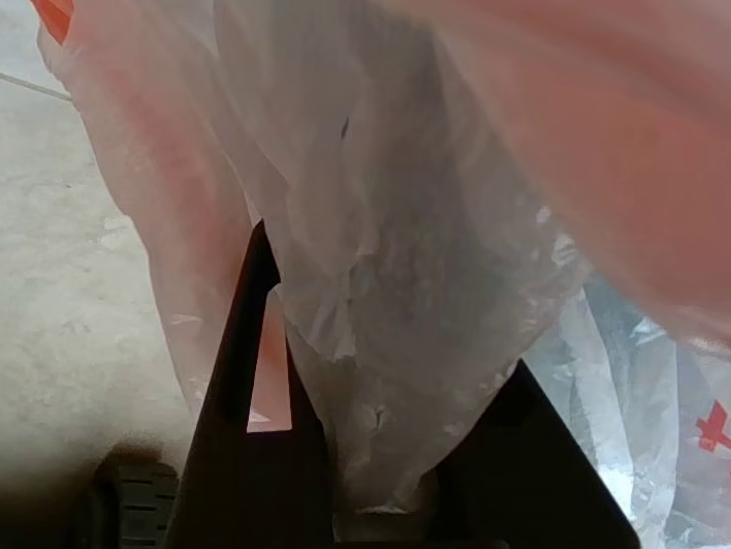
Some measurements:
measured depth of pixel 118,497 (cm)	50.9
measured depth of pixel 50,135 (cm)	34.0
measured depth of pixel 20,30 (cm)	29.9
measured depth of pixel 11,412 (cm)	48.7
measured depth of pixel 131,435 (cm)	54.5
